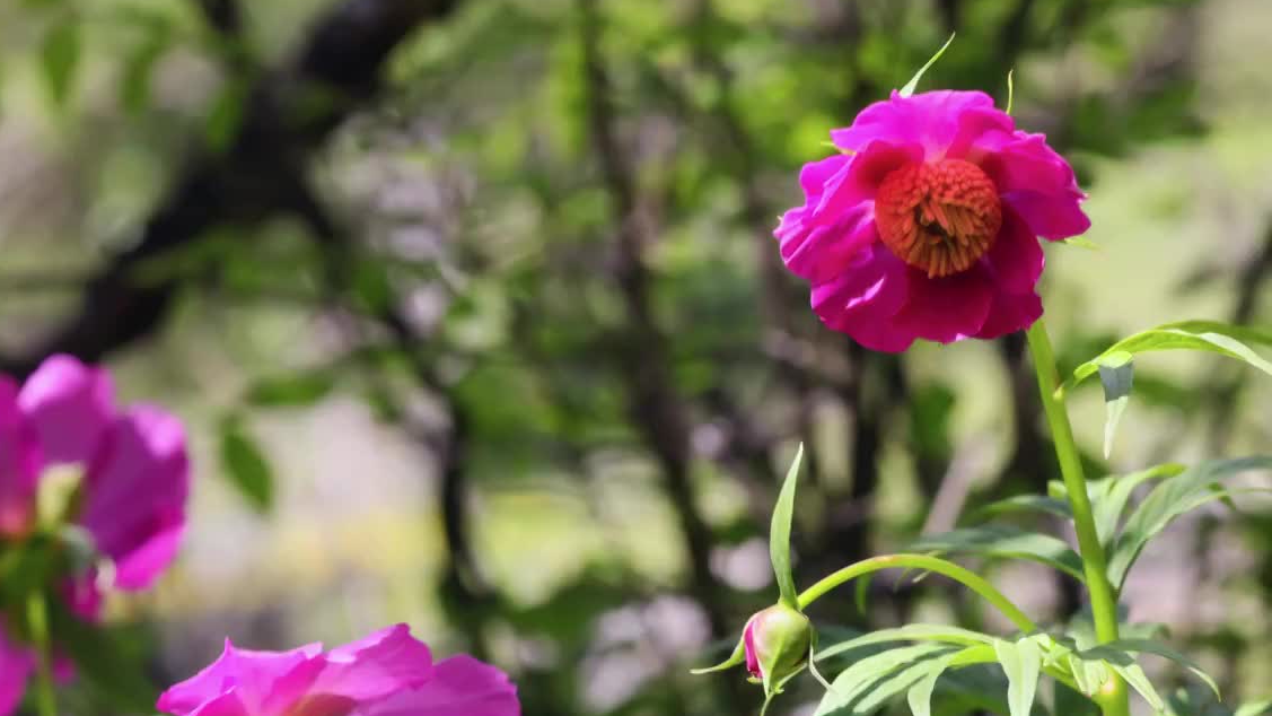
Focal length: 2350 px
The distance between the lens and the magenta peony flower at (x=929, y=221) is 0.653m.
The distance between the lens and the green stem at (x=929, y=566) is 0.607m.
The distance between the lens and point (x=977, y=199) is 0.643m.
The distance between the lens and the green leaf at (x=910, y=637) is 0.628m.
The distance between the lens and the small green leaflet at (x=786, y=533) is 0.581m.
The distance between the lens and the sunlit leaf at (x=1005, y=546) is 0.682m.
